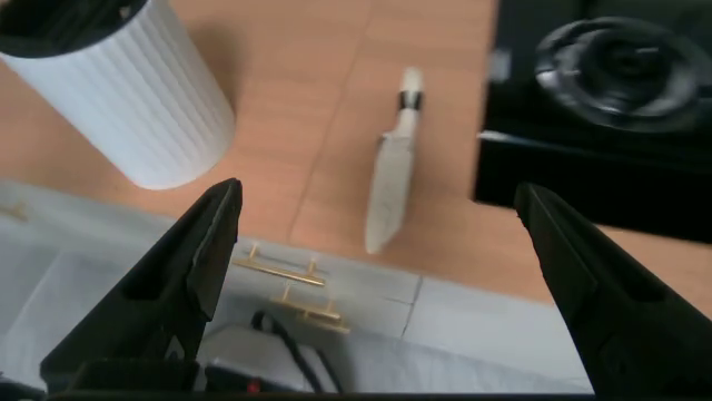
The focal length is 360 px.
The nearer to the camera, of the point at (358, 60) and the point at (203, 146), is the point at (203, 146).
From the lens, the point at (309, 192) is about 42 cm away.
From the lens, the point at (362, 181) is about 42 cm away.
